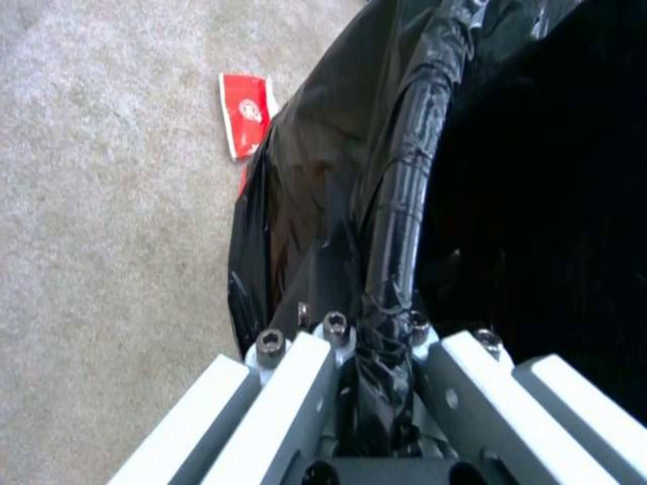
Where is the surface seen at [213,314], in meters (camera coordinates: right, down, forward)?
(-0.154, 0.077, 0.466)

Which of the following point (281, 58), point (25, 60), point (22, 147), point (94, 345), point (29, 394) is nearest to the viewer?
point (29, 394)

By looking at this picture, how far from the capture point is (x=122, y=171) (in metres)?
0.47

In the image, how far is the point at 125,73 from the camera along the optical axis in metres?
0.55

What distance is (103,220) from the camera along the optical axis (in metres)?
0.43

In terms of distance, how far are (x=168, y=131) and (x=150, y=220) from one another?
0.456 ft

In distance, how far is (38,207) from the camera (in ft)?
1.32

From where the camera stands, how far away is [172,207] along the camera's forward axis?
1.623 ft

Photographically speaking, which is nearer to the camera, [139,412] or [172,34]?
[139,412]

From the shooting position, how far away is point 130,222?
0.45 meters

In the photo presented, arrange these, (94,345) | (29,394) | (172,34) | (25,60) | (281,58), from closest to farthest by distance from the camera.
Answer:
(29,394) → (94,345) → (25,60) → (172,34) → (281,58)

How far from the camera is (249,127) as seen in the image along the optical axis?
60.8 centimetres

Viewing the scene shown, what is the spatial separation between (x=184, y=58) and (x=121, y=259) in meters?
0.35

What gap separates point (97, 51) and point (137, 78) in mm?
70

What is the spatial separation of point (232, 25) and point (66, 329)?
598 mm

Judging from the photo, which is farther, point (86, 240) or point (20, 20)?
point (20, 20)

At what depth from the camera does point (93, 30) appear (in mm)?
566

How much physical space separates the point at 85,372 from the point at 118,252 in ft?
0.39

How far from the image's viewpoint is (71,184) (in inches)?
16.99

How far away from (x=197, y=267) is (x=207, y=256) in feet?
0.07

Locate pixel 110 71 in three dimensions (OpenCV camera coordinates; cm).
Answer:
(-35.0, -20.9, 53.7)

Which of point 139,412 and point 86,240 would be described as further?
point 86,240

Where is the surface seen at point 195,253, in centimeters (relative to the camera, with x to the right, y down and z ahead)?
(-18.8, 1.3, 48.7)
